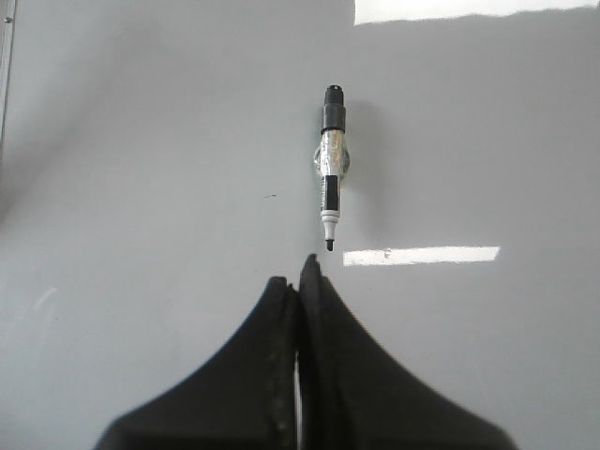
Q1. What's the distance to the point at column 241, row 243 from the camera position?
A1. Roughly 0.376 m from the viewpoint.

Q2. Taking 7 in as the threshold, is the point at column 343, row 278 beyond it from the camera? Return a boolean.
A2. True

